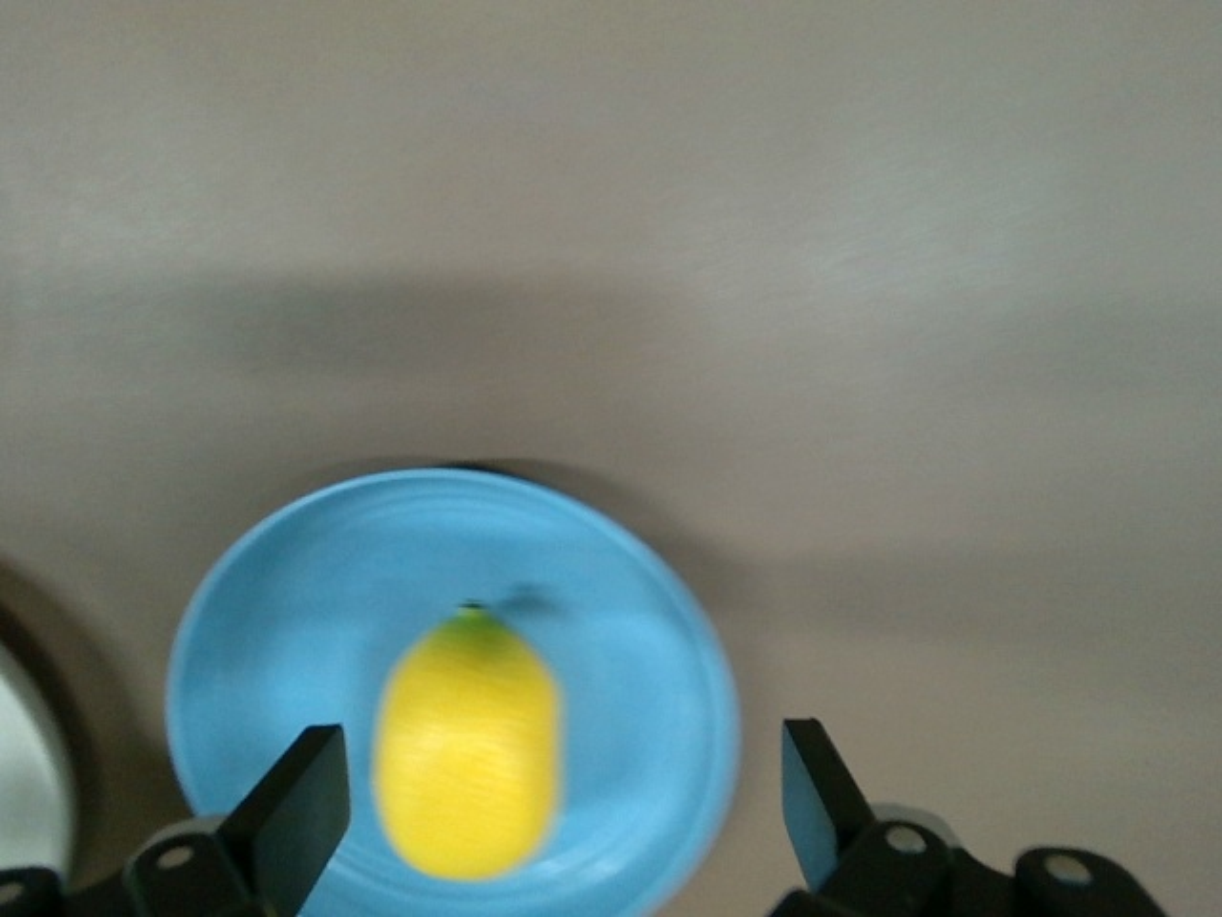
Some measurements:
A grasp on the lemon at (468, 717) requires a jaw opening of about 0.058 meters.
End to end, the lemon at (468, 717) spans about 0.086 meters.
